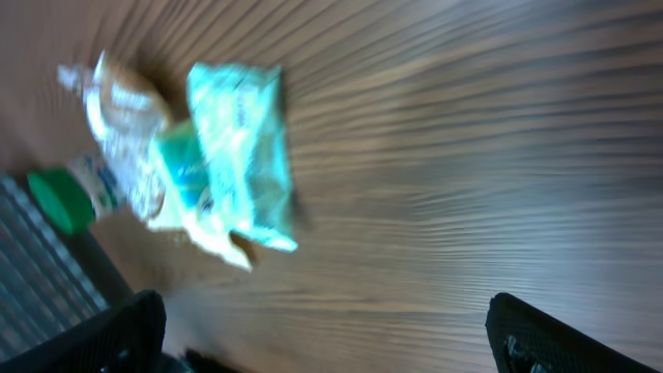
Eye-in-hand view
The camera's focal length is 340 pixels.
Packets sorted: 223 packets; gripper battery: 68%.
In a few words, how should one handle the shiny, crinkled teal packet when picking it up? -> Pinch it gently, without tearing.
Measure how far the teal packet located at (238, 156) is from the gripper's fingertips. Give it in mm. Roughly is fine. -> 151
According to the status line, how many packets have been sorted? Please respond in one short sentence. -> A total of 223 packets have been sorted.
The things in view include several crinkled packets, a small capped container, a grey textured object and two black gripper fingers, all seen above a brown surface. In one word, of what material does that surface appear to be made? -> Wood
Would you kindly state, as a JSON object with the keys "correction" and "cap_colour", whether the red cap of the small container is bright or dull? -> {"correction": "The cap is not red; it is a bright green.", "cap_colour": "green"}
